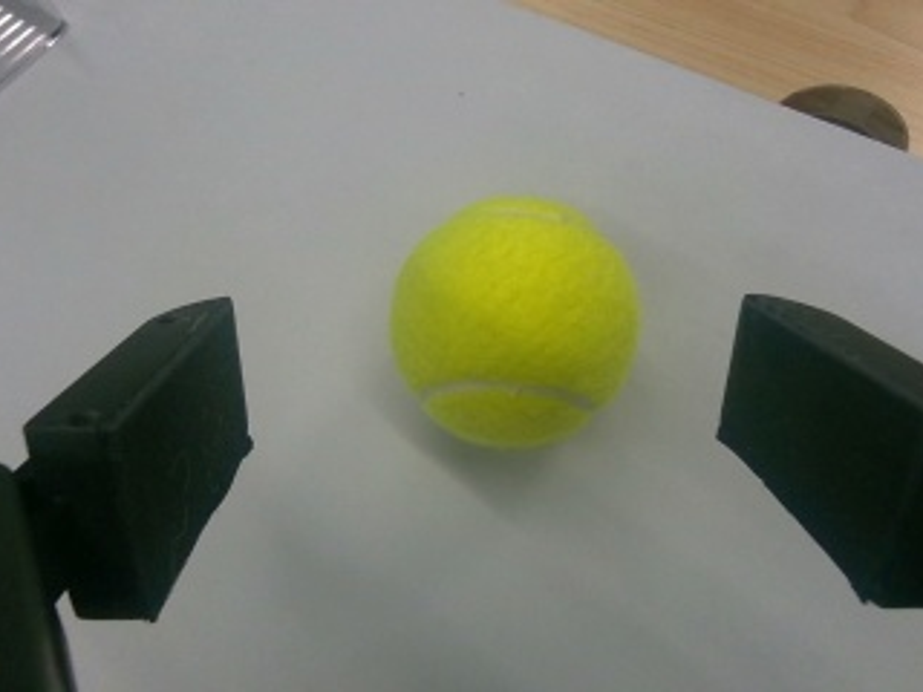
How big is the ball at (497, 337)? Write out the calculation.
Actual size ≈ 6.2 cm
Opposite edges: (425, 410), (600, 235)
Size in pixels = √((600 - 425)² + (410 - 235)²) = 247 px
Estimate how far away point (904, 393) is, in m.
0.070
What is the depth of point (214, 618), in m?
0.186
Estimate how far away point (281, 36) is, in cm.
28.5
